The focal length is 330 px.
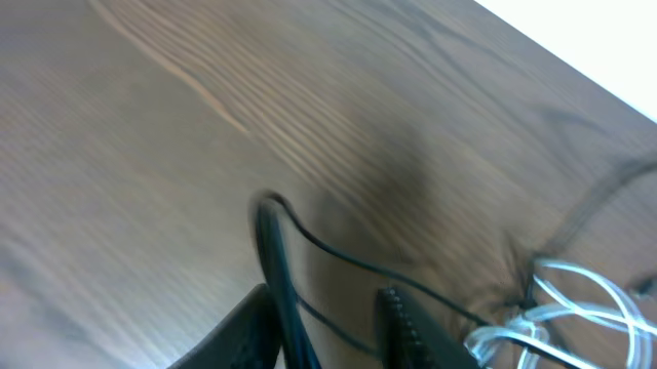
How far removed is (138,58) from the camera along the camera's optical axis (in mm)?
319

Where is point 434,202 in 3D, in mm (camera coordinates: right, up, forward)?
(98, -16, 313)

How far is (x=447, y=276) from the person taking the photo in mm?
288

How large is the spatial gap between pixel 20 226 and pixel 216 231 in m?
0.14

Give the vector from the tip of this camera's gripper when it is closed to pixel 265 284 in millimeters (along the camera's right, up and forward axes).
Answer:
(-50, -44, 166)

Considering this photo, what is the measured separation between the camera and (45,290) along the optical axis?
0.772 feet

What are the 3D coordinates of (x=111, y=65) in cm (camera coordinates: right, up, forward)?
(-20.7, 11.3, 31.1)

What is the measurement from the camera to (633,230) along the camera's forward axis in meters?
0.34

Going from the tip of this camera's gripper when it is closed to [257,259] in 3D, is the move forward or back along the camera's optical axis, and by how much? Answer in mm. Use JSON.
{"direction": "forward", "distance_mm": 172}

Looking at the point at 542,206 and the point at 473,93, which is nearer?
the point at 542,206

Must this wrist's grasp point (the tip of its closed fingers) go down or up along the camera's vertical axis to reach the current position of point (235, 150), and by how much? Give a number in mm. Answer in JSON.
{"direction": "up", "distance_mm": 65}

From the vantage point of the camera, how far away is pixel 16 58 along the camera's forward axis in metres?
0.30

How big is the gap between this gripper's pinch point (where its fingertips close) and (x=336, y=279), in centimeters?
18.2

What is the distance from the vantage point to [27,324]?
0.742ft

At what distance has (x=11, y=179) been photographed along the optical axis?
259mm

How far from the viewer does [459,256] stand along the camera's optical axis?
29.7 centimetres

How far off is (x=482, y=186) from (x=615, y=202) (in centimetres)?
15.2

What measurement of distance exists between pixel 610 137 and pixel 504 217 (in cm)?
19.0

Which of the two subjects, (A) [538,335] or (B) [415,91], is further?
(B) [415,91]

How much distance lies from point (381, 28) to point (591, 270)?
0.33m

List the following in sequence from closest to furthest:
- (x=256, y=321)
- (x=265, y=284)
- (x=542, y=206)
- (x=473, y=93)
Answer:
(x=256, y=321) < (x=265, y=284) < (x=542, y=206) < (x=473, y=93)

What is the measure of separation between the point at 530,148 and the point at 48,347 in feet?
1.49

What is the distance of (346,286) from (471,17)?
0.37 meters

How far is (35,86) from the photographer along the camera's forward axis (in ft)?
0.95

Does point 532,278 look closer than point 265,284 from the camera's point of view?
No

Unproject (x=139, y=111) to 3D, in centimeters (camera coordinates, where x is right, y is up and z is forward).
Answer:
(-17.3, 6.7, 29.9)

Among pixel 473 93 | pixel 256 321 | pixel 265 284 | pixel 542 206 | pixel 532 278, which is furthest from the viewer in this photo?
pixel 473 93
